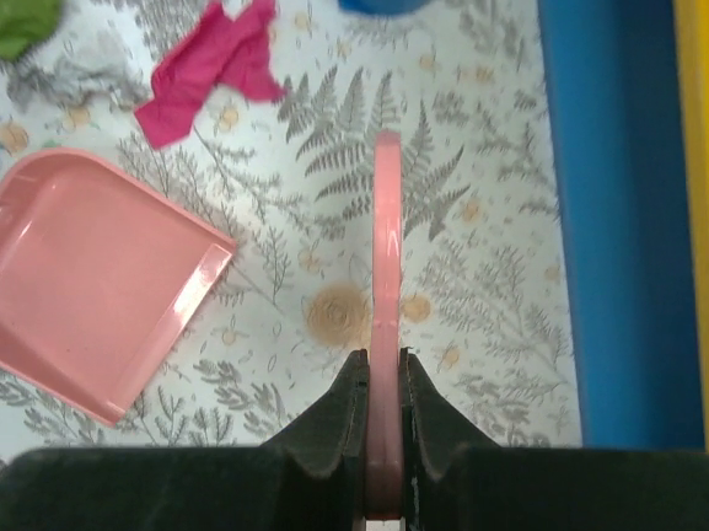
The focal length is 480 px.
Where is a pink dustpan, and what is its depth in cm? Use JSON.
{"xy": [108, 267], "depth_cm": 31.4}
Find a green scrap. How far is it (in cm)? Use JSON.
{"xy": [26, 21], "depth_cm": 28.8}
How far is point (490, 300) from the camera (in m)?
0.360
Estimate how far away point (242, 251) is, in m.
0.332
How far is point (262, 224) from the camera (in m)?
0.332
